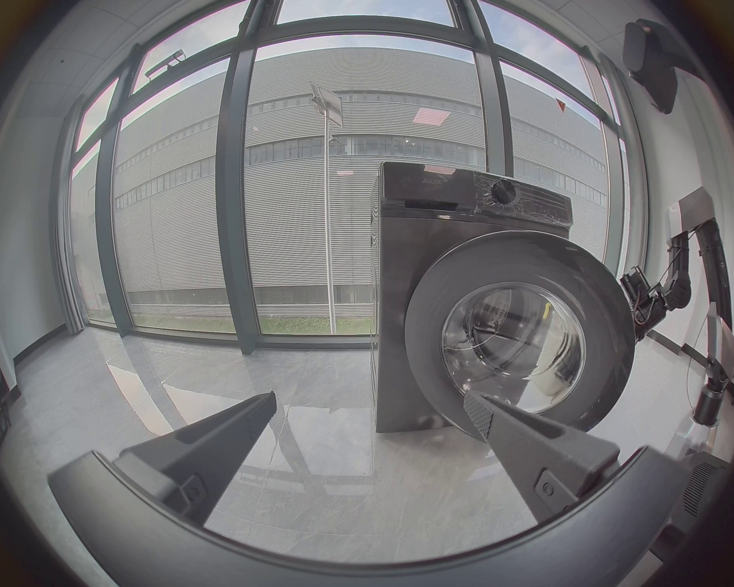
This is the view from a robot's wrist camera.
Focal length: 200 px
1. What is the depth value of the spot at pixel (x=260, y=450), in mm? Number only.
530
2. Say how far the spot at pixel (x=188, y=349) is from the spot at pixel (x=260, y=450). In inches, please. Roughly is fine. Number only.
39
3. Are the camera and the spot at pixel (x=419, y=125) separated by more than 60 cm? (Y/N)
Y
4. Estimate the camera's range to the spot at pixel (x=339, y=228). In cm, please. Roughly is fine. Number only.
104
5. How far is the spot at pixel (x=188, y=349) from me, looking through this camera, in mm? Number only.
1052
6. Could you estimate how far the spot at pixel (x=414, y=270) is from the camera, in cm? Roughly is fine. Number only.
45
